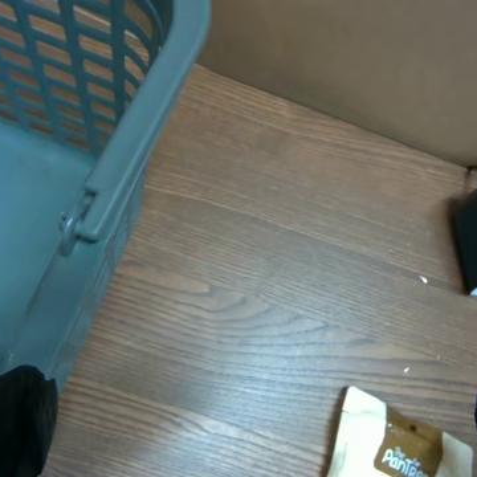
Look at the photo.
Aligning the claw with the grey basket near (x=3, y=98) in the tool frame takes 0.241 m to the left and 0.014 m up.
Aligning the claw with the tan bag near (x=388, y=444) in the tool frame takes 0.135 m to the right and 0.309 m down.
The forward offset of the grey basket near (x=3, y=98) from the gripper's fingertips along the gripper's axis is 0.352 m.
